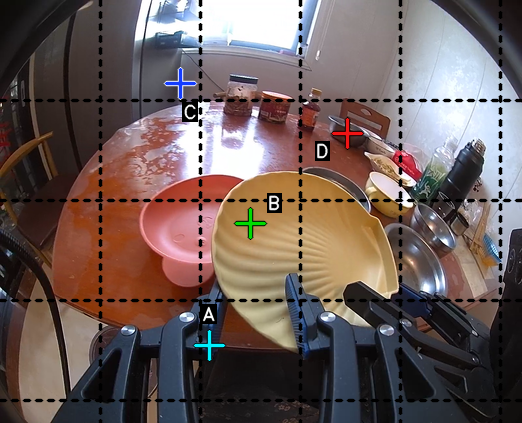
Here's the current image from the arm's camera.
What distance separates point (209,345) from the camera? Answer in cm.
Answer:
6.9 centimeters
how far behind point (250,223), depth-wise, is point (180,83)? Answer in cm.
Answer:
93.8 centimeters
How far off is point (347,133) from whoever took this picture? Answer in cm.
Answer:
57.2 centimeters
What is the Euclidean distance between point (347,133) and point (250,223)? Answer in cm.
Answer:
60.9 centimeters
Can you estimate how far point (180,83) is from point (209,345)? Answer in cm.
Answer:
157.8 centimeters
